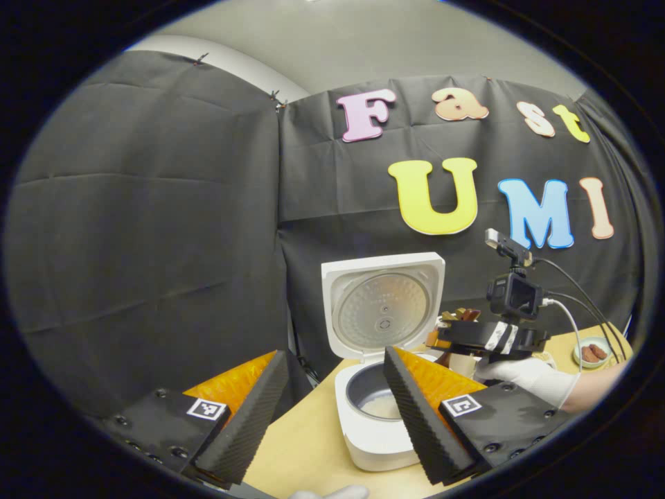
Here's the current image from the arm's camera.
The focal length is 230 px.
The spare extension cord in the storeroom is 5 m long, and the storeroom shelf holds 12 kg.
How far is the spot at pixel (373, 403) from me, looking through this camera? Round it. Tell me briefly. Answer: That's 39 cm.
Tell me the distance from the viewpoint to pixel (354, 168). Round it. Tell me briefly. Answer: The camera is 89 cm from pixel (354, 168).
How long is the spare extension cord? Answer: 5 m
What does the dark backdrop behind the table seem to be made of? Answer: It seems to be made of fabric.
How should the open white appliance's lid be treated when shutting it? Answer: Press it down gently
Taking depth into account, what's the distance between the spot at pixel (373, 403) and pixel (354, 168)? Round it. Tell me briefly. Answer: The distance is about 94 cm.
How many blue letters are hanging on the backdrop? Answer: There is one blue letter.
